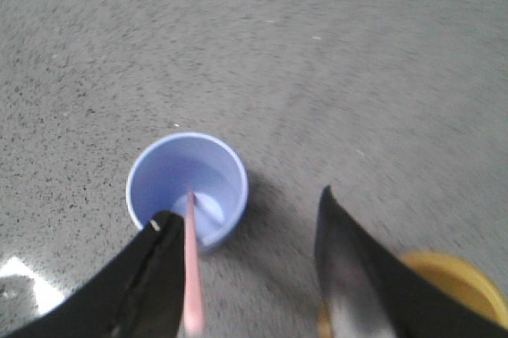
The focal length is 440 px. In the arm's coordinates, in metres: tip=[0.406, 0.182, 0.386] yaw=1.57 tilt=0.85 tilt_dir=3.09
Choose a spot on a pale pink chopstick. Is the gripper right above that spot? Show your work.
Pale pink chopstick: pixel (193, 312)
Going straight down, the gripper lands at: (234, 317)
Error right in the image ~ -0.020 m
Error up in the image ~ -0.012 m
Image right, in the arm's axes = (cos(yaw), sin(yaw)) = (cos(1.57), sin(1.57)) = (0.001, 1.000)
Image up, in the arm's axes = (-sin(yaw), cos(yaw)) = (-1.000, 0.001)
Move = error right * image right + error up * image up = -0.020 * (0.001, 1.000) + (-0.012) * (-1.000, 0.001) = (0.012, -0.020) m
Goal = tip + move = (0.406, 0.182) + (0.012, -0.020) = (0.418, 0.162) m
Distance to move = sqrt(0.012**2 + (-0.020)**2) = 0.023 m
Lined up (within 0.02 m)? 0.023 >= 0.02, so no
